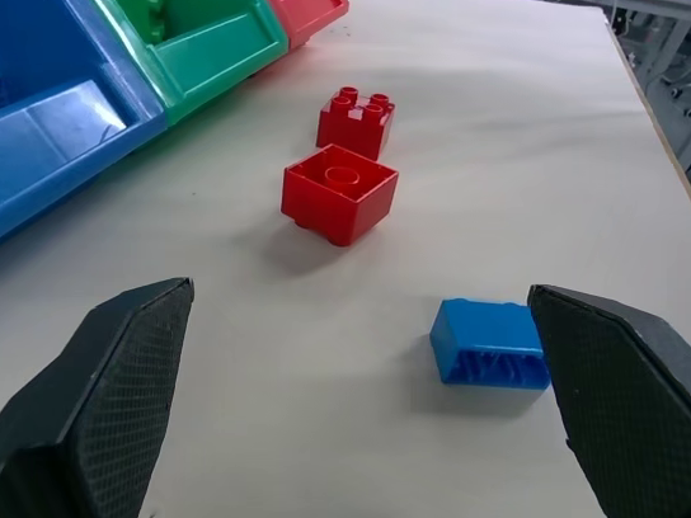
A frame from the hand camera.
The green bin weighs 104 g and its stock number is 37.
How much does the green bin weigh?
The green bin weighs 104 g.
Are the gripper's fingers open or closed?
The gripper is open, with its two fingers spread wide apart.
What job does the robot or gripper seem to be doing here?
It seems to be sorting toy blocks into bins by colour.
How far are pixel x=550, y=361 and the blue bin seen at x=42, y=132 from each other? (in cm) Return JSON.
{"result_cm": 15}
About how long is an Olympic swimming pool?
An Olympic swimming pool is 50 metres long.
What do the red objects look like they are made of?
Hard, shiny plastic
